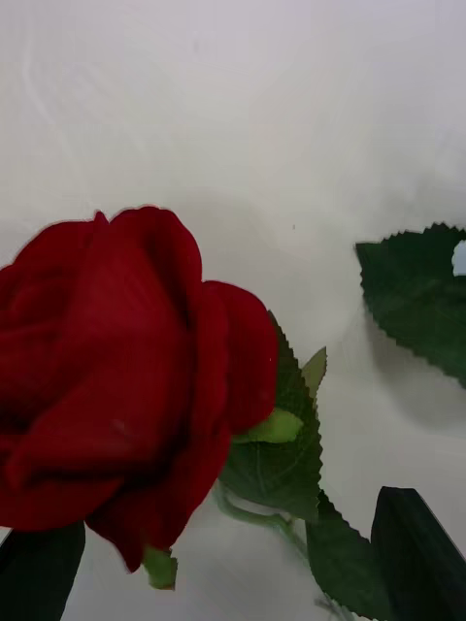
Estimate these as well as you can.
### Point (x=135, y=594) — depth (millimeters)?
153 millimeters.

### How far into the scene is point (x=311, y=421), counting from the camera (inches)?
4.3 inches.

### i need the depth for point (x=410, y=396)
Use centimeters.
18.3 centimeters.

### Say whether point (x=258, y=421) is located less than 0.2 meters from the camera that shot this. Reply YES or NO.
YES.

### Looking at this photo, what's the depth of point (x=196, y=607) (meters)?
0.162 meters.

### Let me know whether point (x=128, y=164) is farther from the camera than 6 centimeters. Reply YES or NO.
YES.

